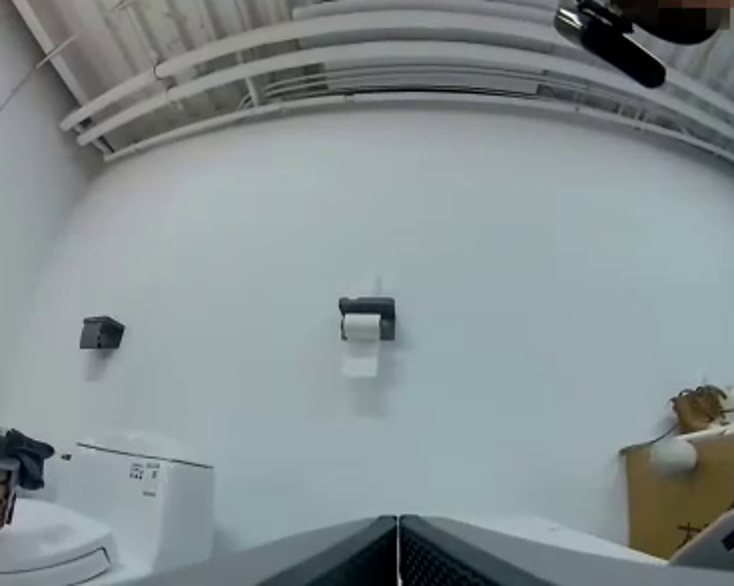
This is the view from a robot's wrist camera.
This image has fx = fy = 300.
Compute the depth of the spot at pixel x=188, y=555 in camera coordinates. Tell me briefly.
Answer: Depth: 436 millimeters.
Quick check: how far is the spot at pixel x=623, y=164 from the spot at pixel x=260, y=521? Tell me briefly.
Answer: Roughly 2311 millimeters in a straight line.
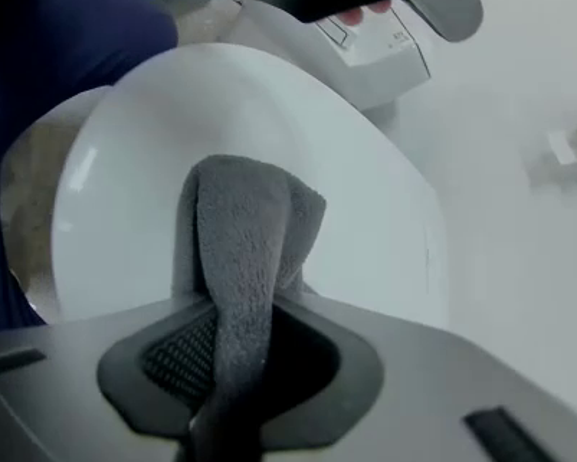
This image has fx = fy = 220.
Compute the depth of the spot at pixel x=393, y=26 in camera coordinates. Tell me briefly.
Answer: Depth: 565 millimeters.
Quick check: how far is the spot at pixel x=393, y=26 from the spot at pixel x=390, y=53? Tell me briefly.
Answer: Roughly 181 millimeters in a straight line.
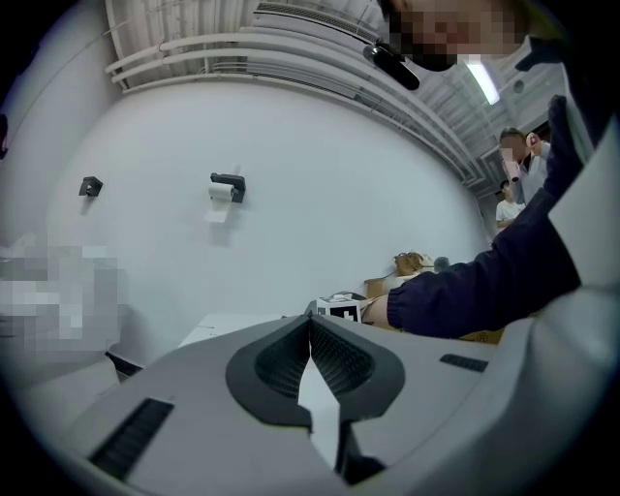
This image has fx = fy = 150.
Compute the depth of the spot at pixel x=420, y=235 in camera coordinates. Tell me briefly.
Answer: Depth: 1067 millimeters.
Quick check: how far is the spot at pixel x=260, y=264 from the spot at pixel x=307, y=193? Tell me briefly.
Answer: Roughly 479 millimeters in a straight line.
